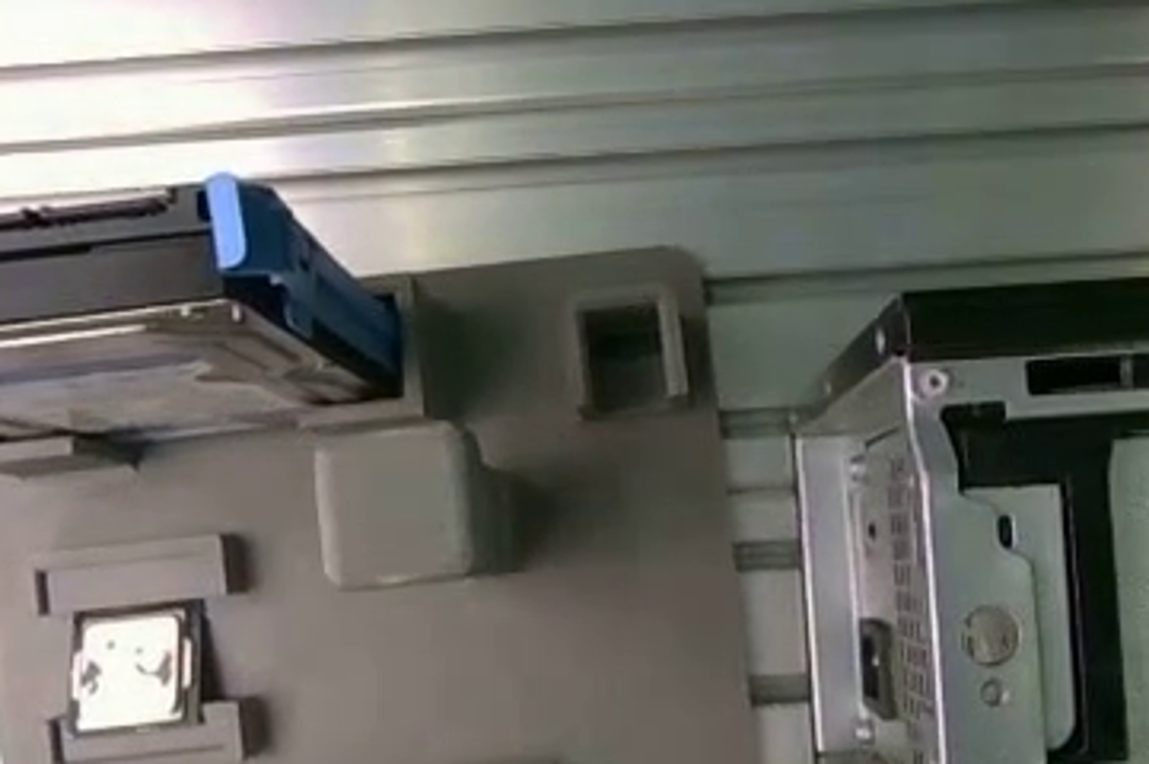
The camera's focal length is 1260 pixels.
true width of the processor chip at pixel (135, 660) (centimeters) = 3.4
